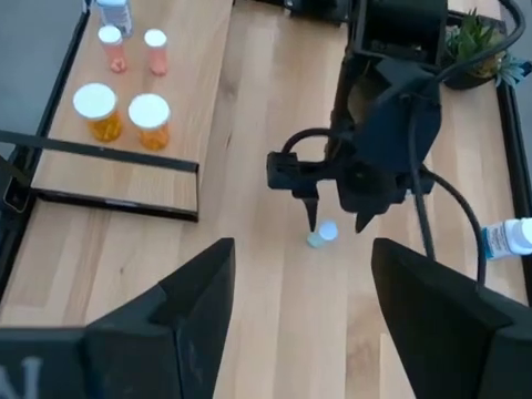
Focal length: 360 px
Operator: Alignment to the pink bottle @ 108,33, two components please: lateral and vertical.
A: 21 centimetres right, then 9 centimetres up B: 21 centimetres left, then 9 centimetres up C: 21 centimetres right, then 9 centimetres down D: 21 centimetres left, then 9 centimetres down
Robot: B
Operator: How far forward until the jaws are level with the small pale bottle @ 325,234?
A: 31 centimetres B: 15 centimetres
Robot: A
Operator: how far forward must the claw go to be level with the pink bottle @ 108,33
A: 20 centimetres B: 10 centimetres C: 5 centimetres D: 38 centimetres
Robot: D
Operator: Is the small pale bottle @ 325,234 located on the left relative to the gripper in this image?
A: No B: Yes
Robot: A
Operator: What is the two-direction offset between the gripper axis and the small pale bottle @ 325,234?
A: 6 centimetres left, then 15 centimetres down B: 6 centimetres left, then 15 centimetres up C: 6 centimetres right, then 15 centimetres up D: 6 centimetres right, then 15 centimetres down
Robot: D
